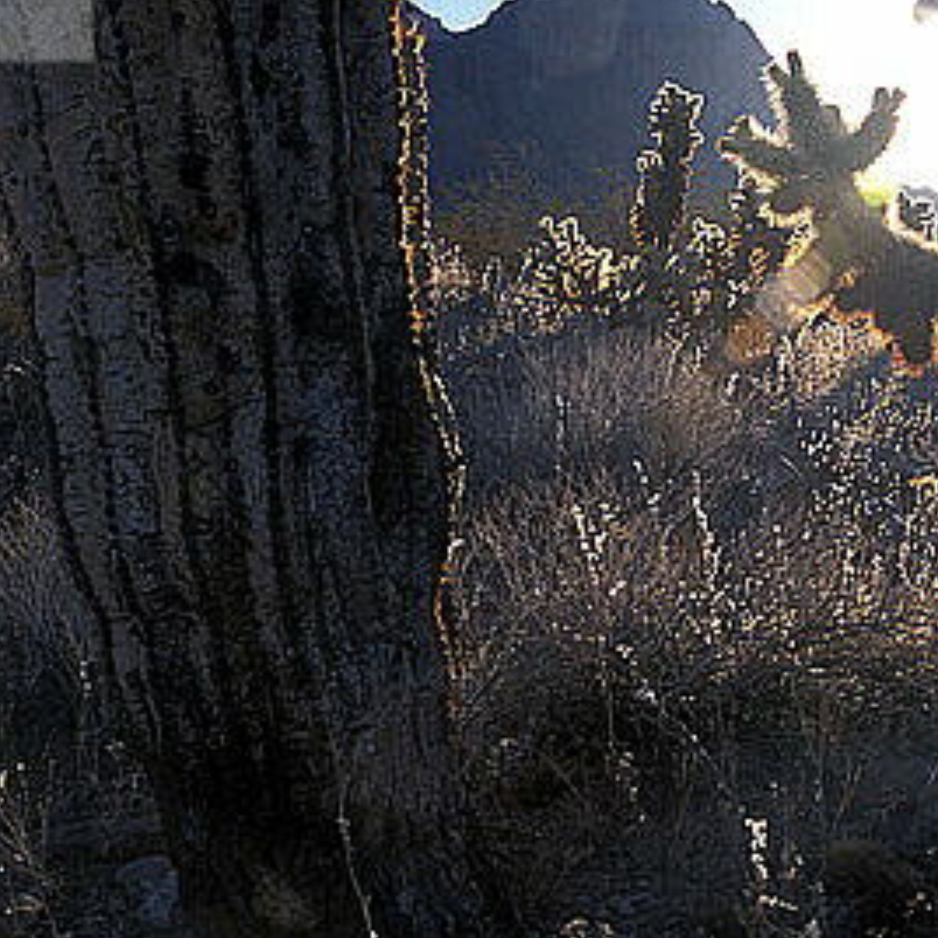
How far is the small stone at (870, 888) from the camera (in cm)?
271.5
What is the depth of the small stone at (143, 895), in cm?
295.3
